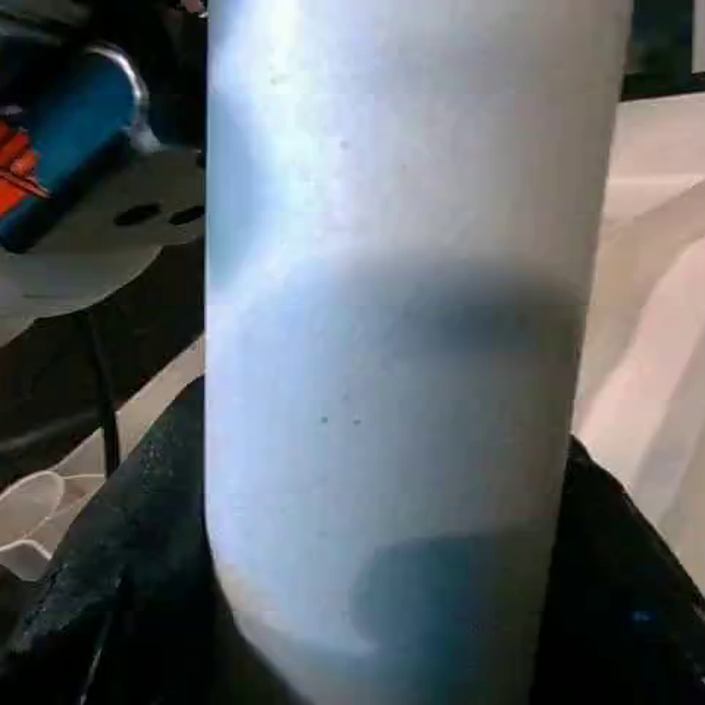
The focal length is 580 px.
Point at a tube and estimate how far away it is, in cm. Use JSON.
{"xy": [407, 160], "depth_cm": 5.4}
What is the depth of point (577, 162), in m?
0.058
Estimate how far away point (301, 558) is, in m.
0.063
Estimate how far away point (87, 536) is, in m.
0.065
